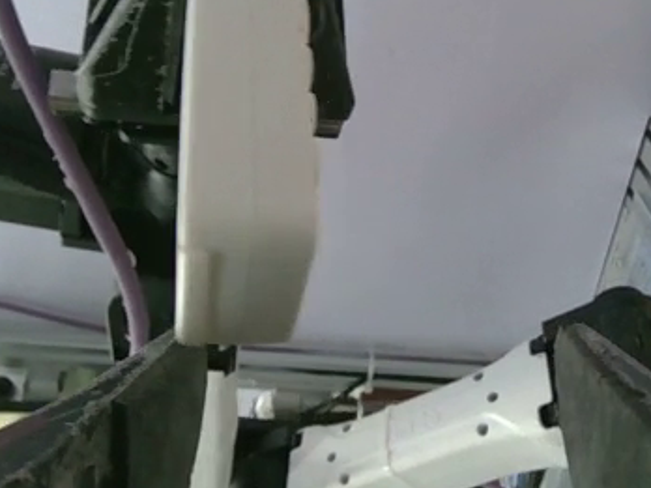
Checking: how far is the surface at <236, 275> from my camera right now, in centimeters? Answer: The camera sees the surface at <236, 275> at a depth of 12cm.
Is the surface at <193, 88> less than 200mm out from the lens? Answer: yes
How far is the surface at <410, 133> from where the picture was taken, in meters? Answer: In camera coordinates, the surface at <410, 133> has a depth of 0.71m.
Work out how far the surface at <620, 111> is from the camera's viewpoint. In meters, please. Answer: The distance between the lens and the surface at <620, 111> is 0.69m.
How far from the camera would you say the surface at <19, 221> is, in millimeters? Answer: From the viewpoint of this photo, the surface at <19, 221> is 340mm away.
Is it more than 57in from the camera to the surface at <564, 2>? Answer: no
